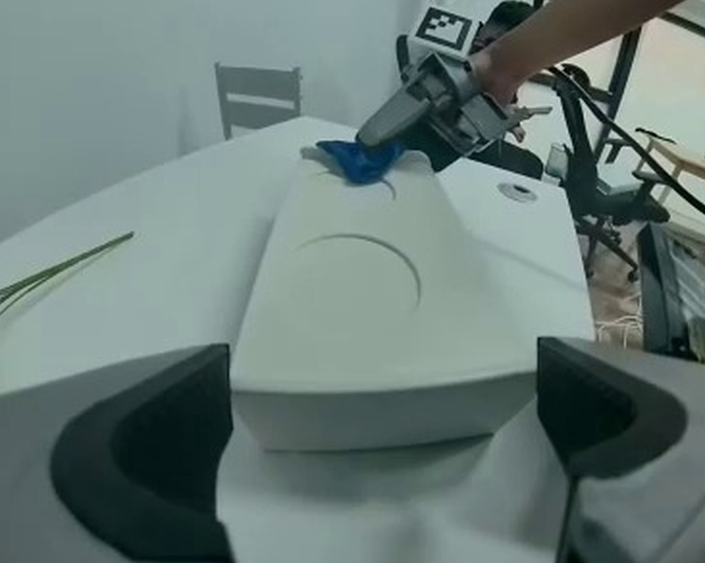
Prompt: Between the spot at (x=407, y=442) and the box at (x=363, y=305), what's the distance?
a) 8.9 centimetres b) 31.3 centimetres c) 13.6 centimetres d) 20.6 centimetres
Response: a

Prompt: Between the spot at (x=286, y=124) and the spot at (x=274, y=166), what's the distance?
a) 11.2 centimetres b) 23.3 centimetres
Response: b

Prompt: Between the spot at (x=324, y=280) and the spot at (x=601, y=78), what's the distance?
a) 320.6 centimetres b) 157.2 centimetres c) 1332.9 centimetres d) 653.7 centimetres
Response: a

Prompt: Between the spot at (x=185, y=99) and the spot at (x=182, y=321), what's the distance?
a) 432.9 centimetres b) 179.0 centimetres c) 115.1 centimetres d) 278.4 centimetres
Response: c

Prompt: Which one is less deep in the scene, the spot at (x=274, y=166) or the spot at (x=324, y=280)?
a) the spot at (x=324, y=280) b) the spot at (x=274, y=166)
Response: a

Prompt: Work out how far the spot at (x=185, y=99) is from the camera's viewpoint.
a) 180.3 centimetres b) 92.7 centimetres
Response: b

